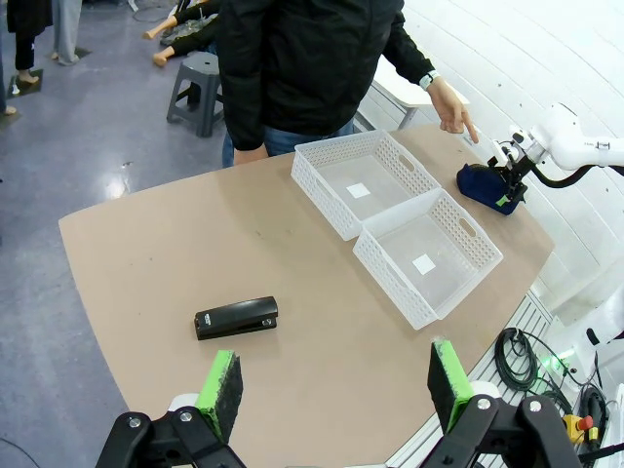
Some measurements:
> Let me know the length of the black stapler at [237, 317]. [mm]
117 mm.
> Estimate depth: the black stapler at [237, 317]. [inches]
18.3 in.
